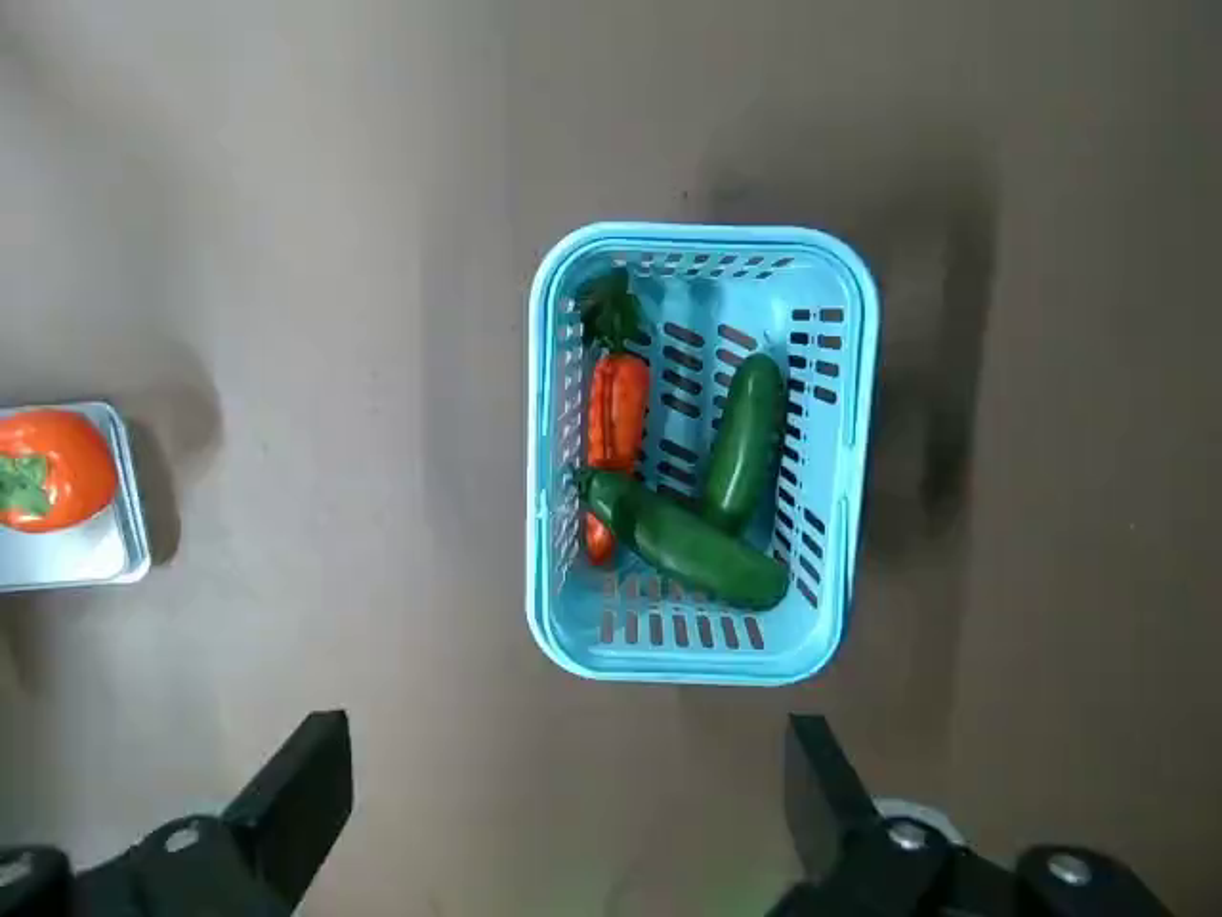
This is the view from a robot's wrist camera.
If this photo were flipped top to bottom, would the tomato located at (58, 467) appear to the right or left of the green vegetable located at (707, 558)? Answer in JSON.
=> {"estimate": "left"}
Were the wrist camera rolled upside down about its lens axis, would the green vegetable located at (707, 558) show up to the left or right of the tomato located at (58, 467)? Answer in JSON.
=> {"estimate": "left"}
